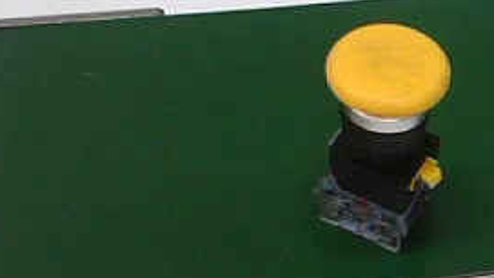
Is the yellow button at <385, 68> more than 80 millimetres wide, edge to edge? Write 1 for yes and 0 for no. 0
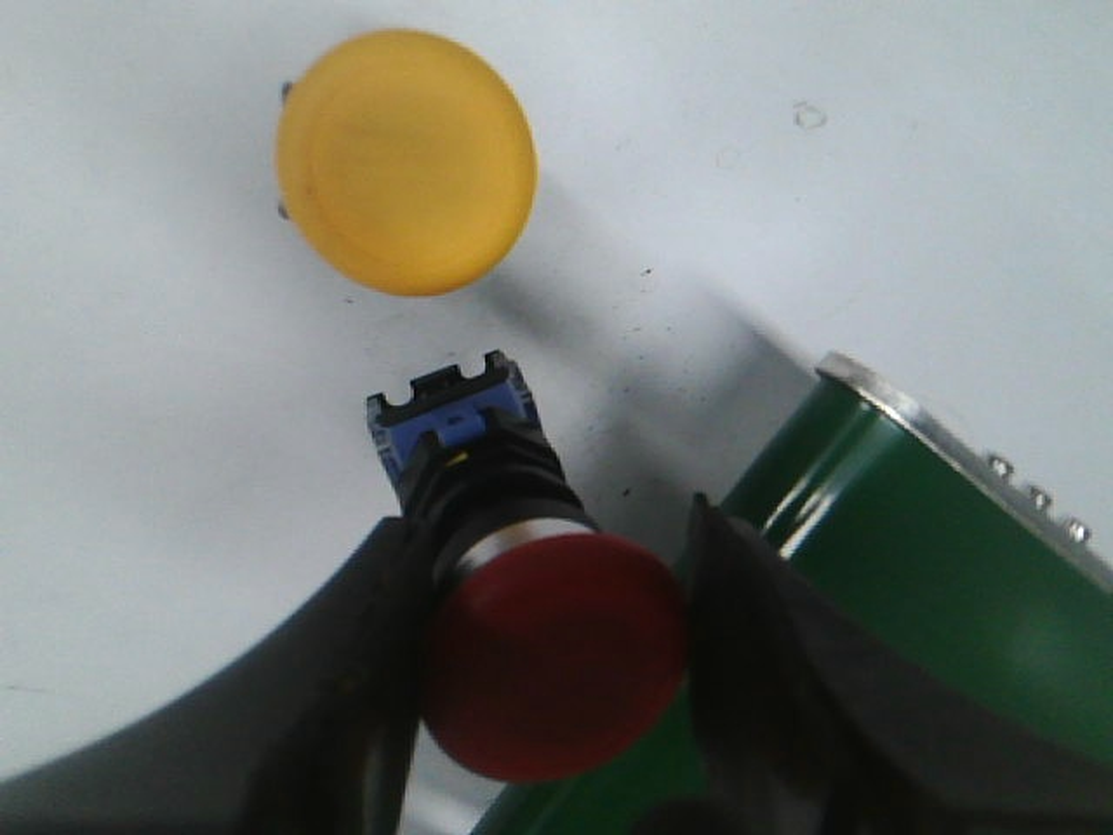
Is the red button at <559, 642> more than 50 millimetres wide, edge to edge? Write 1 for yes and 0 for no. 0
